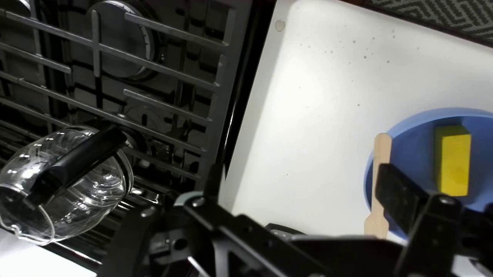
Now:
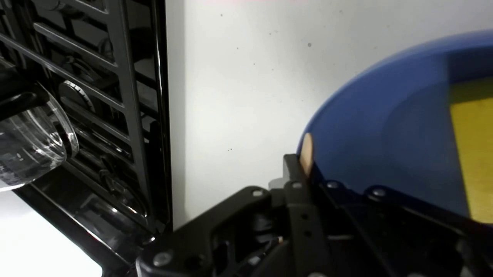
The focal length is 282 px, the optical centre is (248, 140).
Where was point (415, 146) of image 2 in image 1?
[419, 158]
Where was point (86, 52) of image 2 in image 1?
[181, 110]
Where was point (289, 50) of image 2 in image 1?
[344, 108]
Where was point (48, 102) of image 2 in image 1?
[119, 151]
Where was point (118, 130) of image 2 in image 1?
[187, 170]
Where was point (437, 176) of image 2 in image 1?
[431, 174]
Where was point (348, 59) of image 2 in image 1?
[381, 112]
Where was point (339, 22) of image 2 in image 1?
[378, 94]
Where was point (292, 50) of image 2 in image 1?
[347, 108]
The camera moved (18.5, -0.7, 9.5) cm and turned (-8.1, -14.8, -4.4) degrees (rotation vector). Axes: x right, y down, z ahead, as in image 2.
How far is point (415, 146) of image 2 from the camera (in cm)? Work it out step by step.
In image 1: (419, 158)
Lens distortion: small
Corrected for the turn = (419, 158) rotated by (8.1, 14.8, 4.4) degrees = (539, 137)
Shift in x = 539 − 415 = 124 px
Pixels from centre = 539 − 248 = 291 px
Depth = (focal length × move right − pixels from centre × move ahead) ÷ shift = (282 × 18.5 − 291 × 9.5) ÷ 124 = (5217 − 2764.5) ÷ 124 = 2452.5 ÷ 124 = 19.8 cm
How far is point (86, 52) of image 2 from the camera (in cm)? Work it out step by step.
In image 1: (181, 110)
Lens distortion: small
Corrected for the turn = (181, 110) rotated by (8.1, 14.8, 4.4) degrees = (258, 68)
Shift in x = 258 − 86 = 172 px
Pixels from centre = 258 − 248 = 10 px
Depth = (focal length × move right − pixels from centre × move ahead) ÷ shift = (282 × 18.5 − 10 × 9.5) ÷ 172 = (5217 − 95) ÷ 172 = 5122 ÷ 172 = 29.8 cm
